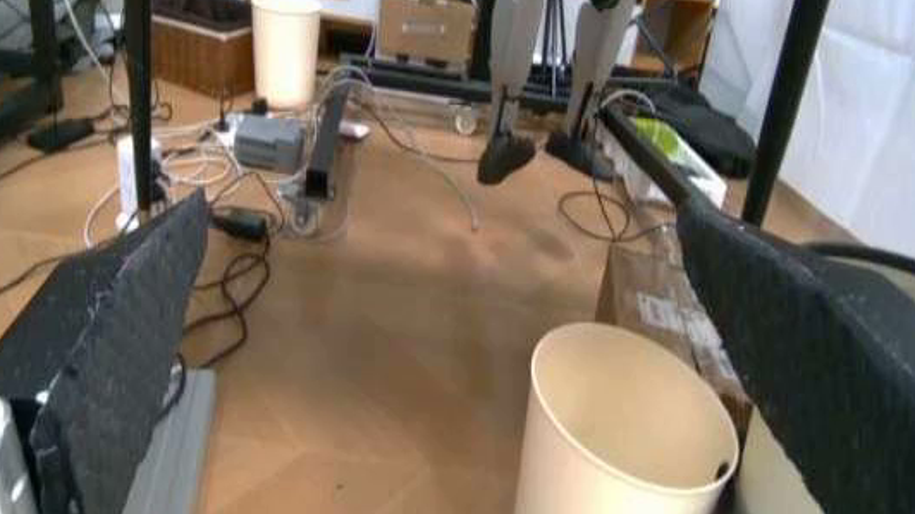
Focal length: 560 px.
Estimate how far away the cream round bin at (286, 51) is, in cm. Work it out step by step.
True size ≈ 21.7 cm
Opposite edges: (253, 51), (317, 51)
Apparent size = 317 - 253 = 64 px
Distance from the camera = focal length · true size / apparent size = 560 · 21.7 / 64 = 189.9 cm
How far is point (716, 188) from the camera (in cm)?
158.6
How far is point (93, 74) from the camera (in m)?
2.026
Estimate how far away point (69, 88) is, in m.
1.904
